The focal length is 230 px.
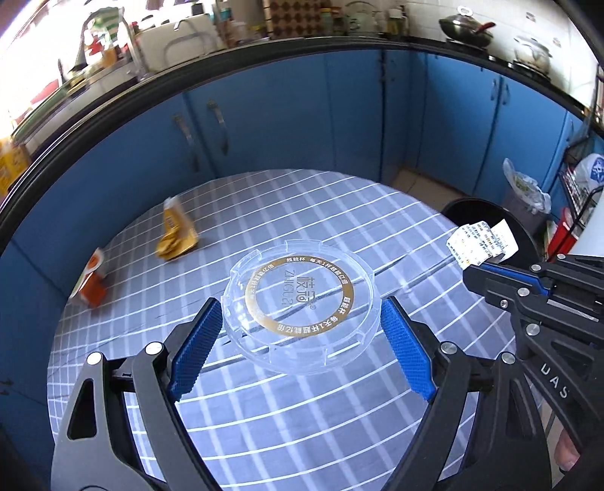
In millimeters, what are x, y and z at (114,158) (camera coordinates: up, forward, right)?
(126, 247, -279)

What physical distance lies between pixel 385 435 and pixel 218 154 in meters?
0.464

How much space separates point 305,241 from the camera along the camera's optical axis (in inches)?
5.59

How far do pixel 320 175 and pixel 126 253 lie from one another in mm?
291

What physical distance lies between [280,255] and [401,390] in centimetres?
12.7

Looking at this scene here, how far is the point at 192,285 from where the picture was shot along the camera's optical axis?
21.2 centimetres

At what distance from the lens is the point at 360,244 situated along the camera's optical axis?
21.8 cm

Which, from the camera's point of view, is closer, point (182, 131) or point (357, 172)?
point (182, 131)

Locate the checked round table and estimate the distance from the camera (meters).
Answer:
(265, 416), 0.131 meters

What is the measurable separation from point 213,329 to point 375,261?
152 millimetres

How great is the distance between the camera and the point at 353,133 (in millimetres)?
710

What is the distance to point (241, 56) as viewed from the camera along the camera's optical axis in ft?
1.047

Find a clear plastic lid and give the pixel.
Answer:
(300, 300)

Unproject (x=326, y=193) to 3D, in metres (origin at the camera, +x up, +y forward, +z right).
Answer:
(0.059, 0.272, 0.029)

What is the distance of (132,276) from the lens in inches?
9.05

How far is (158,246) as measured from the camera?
23.5cm

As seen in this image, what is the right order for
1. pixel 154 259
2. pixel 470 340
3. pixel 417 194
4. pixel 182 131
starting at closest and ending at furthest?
pixel 470 340 < pixel 154 259 < pixel 182 131 < pixel 417 194

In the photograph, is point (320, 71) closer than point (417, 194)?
Yes

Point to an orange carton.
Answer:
(93, 282)

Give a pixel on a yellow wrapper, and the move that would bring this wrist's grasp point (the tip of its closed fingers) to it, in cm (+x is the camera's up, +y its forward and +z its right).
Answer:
[175,235], offset (4.4, 11.7, -14.8)

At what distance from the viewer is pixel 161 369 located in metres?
0.061
